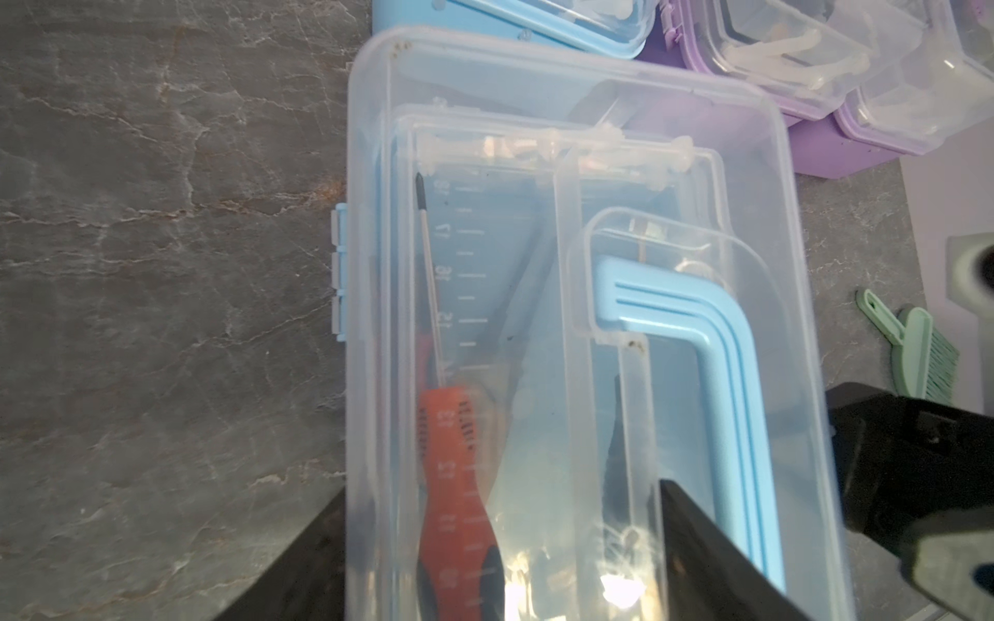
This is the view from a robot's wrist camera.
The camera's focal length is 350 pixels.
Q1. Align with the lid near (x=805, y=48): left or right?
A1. right

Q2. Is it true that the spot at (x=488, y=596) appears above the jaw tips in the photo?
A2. no

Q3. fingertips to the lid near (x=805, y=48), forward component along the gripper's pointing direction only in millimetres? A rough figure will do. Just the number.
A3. 207

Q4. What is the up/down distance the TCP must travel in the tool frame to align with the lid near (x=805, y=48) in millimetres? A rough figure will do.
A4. 126 up

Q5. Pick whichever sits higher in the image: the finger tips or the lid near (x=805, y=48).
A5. the lid near (x=805, y=48)

